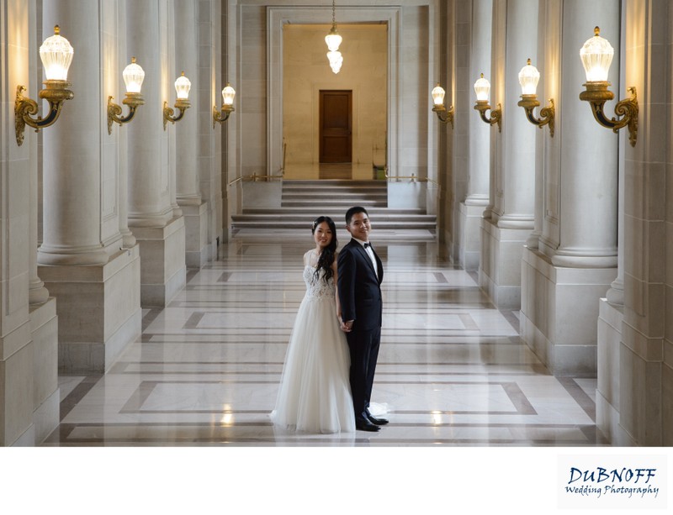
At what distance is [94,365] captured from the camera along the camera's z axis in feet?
33.4

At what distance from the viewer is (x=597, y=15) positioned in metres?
10.1

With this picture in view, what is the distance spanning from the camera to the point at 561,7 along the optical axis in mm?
10344

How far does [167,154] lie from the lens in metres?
15.2

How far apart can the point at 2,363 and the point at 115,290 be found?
4100 millimetres

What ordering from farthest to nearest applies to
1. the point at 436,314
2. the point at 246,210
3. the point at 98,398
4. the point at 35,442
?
the point at 246,210, the point at 436,314, the point at 98,398, the point at 35,442

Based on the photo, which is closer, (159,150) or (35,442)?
(35,442)

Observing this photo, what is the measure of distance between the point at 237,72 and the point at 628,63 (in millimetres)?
19252

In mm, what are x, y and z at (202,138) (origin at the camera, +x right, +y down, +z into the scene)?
(-2637, -2348, 19547)

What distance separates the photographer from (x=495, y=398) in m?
9.18

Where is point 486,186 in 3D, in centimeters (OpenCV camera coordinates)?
(277, -132, 1838)

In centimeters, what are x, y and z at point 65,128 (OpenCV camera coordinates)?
(-279, -133, 1023)

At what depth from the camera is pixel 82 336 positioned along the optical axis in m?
10.2

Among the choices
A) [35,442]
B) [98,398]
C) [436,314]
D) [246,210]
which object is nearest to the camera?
[35,442]

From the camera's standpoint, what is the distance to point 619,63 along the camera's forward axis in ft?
32.9

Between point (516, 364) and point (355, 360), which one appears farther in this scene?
point (516, 364)

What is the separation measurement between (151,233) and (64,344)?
4.07 m

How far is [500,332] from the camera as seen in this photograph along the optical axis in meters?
12.4

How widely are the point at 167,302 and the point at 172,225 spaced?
121cm

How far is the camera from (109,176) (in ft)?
36.7

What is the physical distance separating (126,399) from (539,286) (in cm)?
462

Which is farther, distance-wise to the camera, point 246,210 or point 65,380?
point 246,210

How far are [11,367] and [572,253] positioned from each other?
19.0 ft
